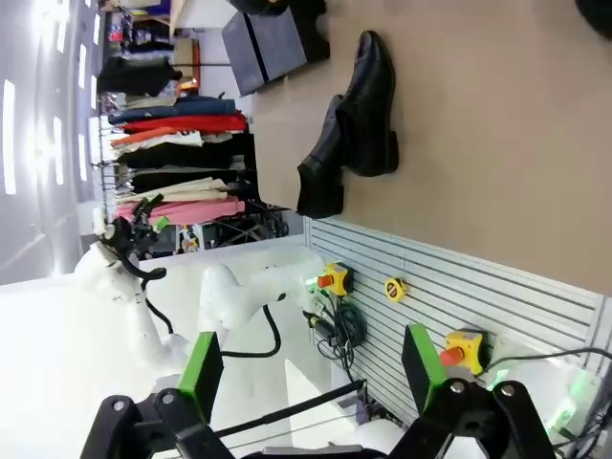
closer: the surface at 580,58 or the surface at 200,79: the surface at 580,58
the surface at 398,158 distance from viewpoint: 59.5 cm
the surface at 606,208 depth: 28.8 cm
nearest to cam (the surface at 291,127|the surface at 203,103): the surface at 291,127
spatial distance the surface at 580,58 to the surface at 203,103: 189.8 cm
